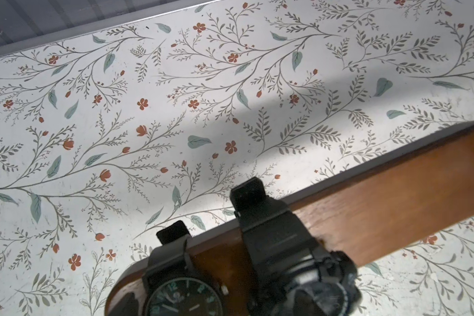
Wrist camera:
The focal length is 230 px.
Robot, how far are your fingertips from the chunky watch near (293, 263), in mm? 39 mm
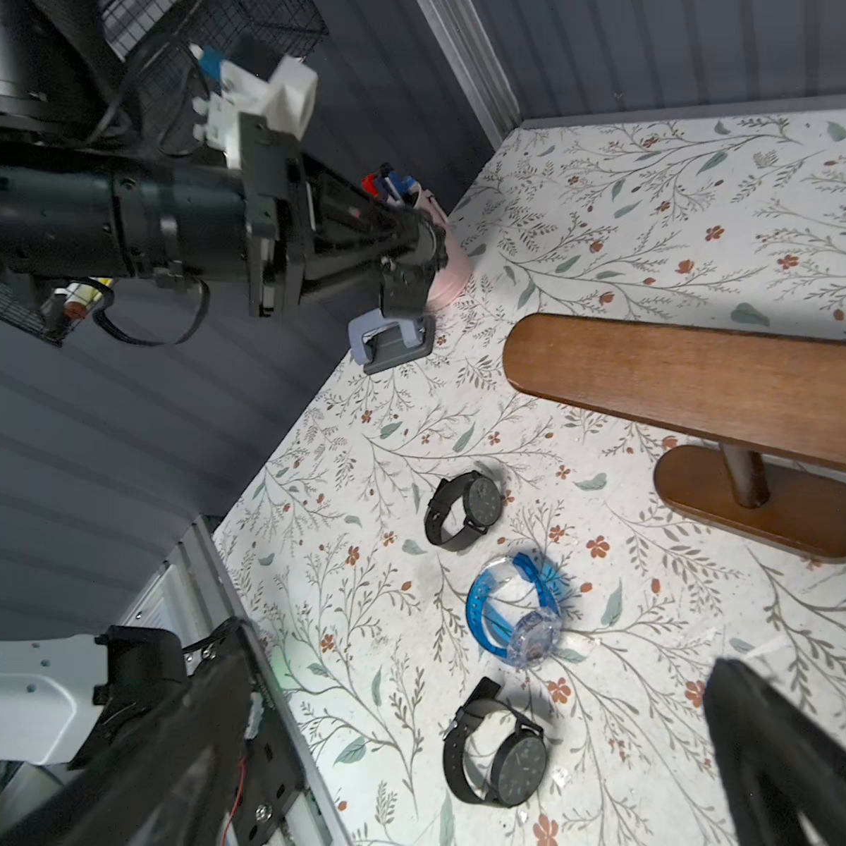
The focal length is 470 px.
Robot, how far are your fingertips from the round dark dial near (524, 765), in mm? 256 mm
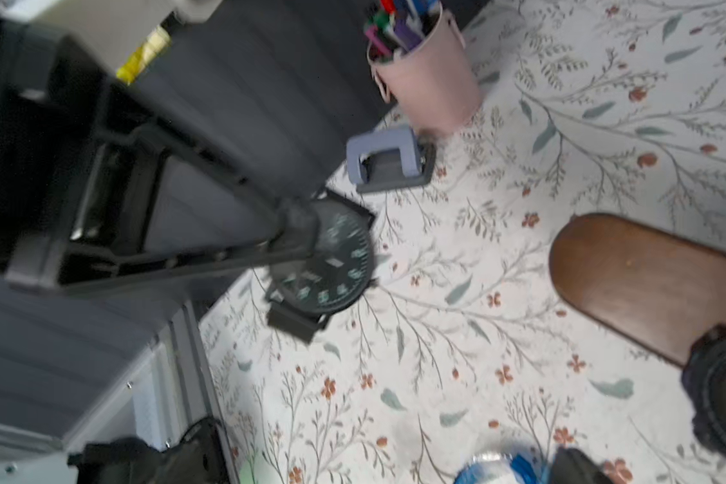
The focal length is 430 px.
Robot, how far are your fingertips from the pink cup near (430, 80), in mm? 426 mm
